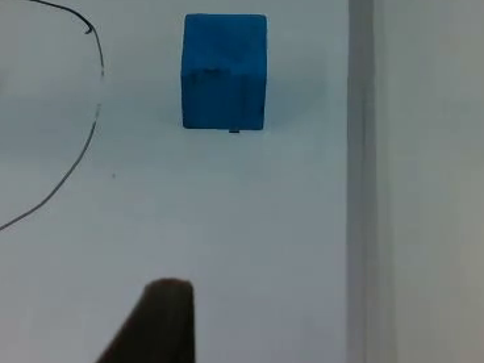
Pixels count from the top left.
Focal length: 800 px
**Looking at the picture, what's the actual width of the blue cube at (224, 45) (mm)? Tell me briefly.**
48 mm, roughly.

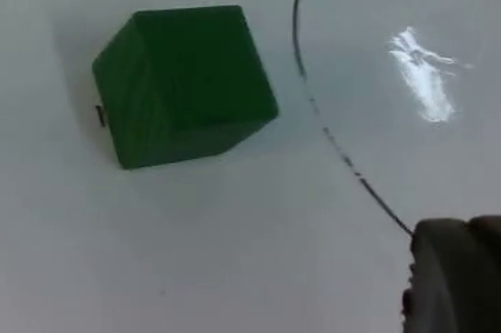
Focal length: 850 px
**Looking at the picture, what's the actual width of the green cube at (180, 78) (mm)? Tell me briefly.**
66 mm, roughly.

